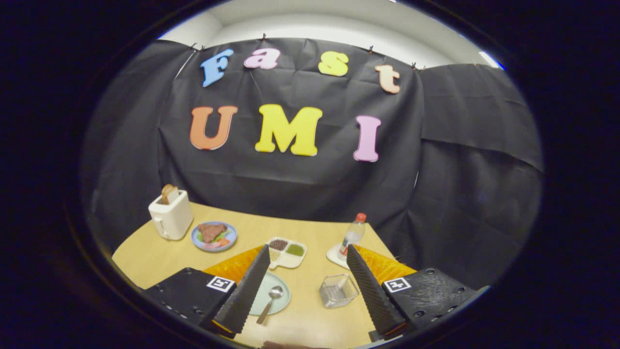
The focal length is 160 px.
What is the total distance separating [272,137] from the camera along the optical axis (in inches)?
30.28

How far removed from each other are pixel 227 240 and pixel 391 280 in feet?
1.915

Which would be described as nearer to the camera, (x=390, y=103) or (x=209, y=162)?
(x=209, y=162)

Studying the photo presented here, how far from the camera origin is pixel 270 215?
2.749ft

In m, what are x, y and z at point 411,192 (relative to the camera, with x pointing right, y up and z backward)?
(0.648, -0.113, -0.890)

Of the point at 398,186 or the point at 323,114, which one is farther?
the point at 398,186

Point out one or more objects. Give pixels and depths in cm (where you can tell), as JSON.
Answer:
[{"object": "light wooden desk", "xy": [310, 232], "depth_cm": 66.3}, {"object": "pale green plate", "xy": [281, 302]}, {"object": "wire holder", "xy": [338, 290]}]

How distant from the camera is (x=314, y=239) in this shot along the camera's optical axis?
2.029ft

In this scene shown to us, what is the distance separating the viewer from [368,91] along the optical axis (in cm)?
77.8

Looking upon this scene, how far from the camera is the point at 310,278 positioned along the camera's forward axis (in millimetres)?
390

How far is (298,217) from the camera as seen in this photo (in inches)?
33.92

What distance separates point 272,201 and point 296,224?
207mm

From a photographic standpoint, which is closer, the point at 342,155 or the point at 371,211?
the point at 342,155

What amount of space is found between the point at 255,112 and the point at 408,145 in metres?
0.928

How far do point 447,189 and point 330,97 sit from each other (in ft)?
2.885

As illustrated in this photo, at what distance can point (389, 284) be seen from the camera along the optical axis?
61mm

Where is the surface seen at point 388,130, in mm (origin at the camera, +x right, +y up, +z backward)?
(446, 326, -824)

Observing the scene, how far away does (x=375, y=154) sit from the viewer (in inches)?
33.41
